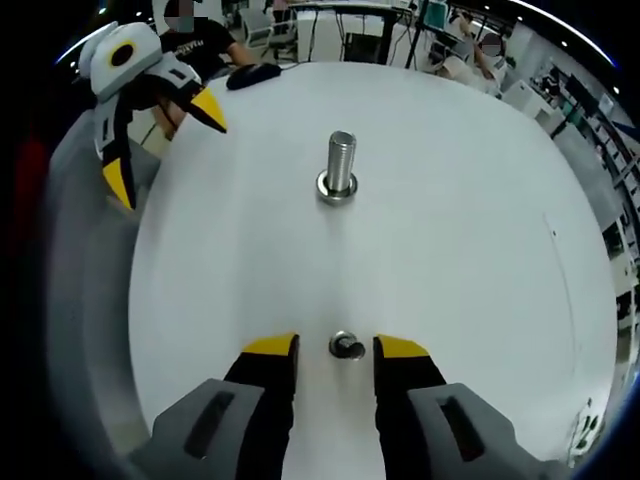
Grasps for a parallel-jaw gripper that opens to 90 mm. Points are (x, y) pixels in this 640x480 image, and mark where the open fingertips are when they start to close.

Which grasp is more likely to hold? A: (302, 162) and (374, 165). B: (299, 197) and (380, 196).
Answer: A

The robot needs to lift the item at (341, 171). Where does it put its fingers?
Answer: [[305, 160], [374, 173]]

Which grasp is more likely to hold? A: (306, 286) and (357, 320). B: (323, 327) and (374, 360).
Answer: B

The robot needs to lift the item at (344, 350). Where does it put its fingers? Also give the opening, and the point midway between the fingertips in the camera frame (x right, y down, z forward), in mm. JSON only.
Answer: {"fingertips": [[330, 366], [360, 325]], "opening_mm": 36, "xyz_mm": [14, 71, 136]}

